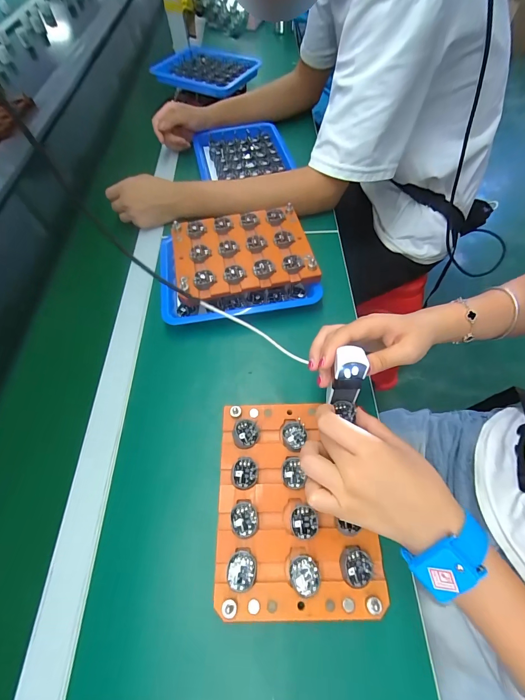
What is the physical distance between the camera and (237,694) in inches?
10.85

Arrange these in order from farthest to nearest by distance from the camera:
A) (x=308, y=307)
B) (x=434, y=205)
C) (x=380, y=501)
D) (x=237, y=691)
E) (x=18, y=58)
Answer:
(x=18, y=58) → (x=434, y=205) → (x=308, y=307) → (x=237, y=691) → (x=380, y=501)

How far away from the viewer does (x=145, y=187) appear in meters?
0.500

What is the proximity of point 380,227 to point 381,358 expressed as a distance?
46.6 centimetres

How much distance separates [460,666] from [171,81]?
1065 mm

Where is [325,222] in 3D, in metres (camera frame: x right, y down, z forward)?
(0.105, -0.215, 0.528)

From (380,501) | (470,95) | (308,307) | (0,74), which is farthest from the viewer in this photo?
(0,74)

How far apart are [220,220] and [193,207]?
8.2cm

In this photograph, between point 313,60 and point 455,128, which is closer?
point 455,128

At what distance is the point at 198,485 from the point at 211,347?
16.4 centimetres

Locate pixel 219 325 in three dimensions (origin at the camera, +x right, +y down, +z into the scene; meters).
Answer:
(-0.056, -0.032, 0.410)

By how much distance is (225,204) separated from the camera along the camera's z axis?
1.684 ft

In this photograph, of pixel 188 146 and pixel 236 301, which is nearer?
pixel 236 301

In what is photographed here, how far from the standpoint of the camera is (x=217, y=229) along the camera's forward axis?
1.510ft

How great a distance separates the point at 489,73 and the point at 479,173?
0.175 m

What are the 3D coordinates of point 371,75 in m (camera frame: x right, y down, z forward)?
(0.136, -0.344, 0.391)

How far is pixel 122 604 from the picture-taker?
0.981 ft

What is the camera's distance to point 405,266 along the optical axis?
677 millimetres

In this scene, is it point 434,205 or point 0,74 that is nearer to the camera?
point 434,205

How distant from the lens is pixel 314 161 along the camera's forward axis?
481 millimetres

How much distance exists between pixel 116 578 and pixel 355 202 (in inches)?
28.17

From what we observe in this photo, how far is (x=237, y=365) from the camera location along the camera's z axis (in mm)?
400

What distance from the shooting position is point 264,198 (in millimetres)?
508
